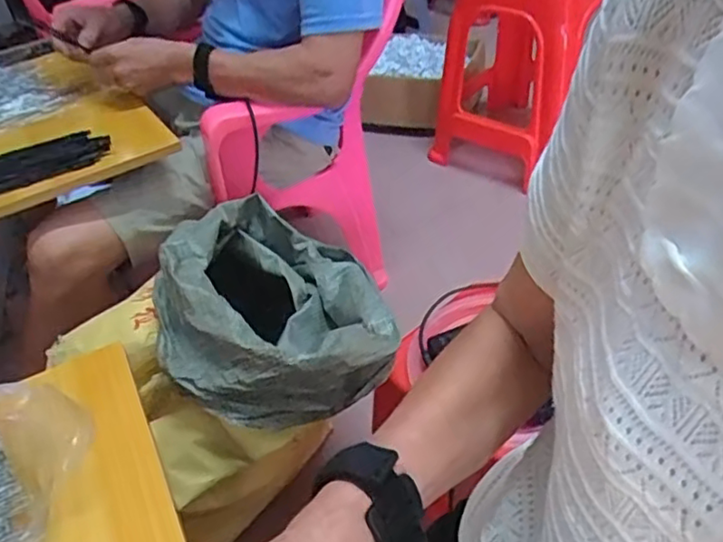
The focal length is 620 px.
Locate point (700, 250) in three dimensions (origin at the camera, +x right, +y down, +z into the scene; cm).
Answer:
(11.0, -0.7, 20.2)

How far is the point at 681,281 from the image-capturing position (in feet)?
0.68

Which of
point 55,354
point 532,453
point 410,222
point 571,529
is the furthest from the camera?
point 410,222

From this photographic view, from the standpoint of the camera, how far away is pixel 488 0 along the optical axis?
1384 millimetres

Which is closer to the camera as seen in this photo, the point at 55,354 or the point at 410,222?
the point at 55,354

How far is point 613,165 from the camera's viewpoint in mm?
251

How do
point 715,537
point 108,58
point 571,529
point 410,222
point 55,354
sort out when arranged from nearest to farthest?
point 715,537, point 571,529, point 55,354, point 108,58, point 410,222

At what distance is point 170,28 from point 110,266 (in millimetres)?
527

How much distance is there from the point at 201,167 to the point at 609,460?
79.5 cm

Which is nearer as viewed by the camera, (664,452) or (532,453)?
(664,452)

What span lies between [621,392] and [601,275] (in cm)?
5.7

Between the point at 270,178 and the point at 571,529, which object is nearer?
the point at 571,529

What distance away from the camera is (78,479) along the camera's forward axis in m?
0.44

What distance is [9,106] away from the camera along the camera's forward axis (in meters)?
0.84

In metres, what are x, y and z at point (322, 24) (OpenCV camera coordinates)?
(-0.053, -0.331, 0.833)

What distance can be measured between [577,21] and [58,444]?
128.4 centimetres

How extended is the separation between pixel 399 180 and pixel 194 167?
834 millimetres

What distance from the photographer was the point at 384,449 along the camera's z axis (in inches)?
12.10

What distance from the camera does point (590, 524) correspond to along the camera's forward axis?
260 millimetres

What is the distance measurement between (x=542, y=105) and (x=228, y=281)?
0.92 meters

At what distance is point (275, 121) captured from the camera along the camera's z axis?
0.91 metres

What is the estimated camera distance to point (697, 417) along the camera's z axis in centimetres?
21.0

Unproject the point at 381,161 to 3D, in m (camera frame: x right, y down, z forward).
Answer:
(0.054, -0.287, 1.634)
